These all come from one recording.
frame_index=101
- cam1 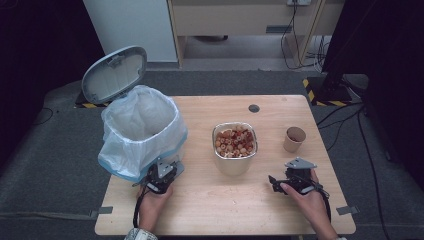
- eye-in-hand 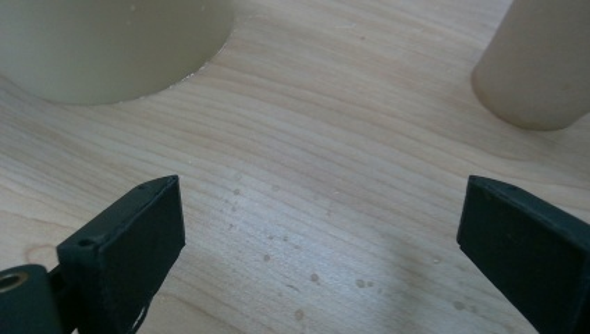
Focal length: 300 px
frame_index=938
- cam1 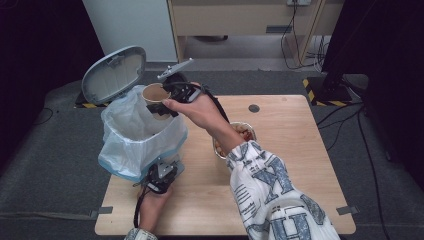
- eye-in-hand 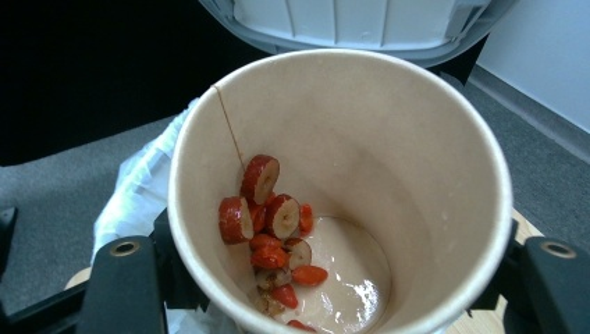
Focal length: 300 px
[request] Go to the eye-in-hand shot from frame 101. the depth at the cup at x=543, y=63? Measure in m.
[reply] 0.125 meters
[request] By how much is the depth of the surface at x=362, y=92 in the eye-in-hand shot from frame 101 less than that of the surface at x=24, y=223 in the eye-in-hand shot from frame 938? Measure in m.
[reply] 1.044 meters
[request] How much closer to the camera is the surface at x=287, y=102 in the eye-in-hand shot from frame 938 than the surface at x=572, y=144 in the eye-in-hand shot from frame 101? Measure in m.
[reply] 0.031 meters
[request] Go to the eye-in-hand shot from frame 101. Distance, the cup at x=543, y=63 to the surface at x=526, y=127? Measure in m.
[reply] 0.036 meters
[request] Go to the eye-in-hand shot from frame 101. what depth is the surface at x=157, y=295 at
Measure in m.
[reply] 0.110 meters
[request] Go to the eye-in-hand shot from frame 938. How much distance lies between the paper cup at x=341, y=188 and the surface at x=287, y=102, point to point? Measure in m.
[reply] 0.067 meters
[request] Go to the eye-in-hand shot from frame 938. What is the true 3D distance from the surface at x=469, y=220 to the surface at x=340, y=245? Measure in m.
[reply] 0.094 meters
